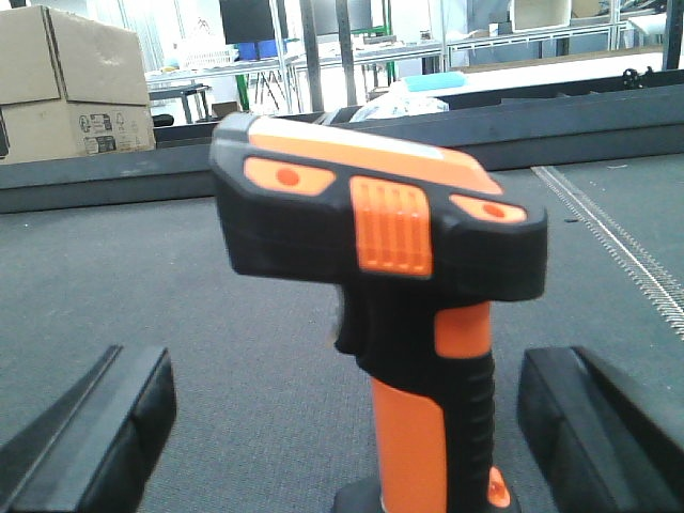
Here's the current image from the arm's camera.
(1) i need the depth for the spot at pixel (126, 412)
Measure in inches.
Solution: Maybe 3.6 inches.
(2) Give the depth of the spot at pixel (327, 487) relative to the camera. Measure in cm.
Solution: 26.5 centimetres from the camera.
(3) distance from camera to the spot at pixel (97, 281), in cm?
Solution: Roughly 54.6 centimetres.
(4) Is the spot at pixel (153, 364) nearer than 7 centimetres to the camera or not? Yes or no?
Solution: No.
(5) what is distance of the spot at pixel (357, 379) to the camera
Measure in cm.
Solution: Around 34.1 centimetres.
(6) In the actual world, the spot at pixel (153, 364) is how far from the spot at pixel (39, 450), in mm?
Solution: Around 27 millimetres, point to point.
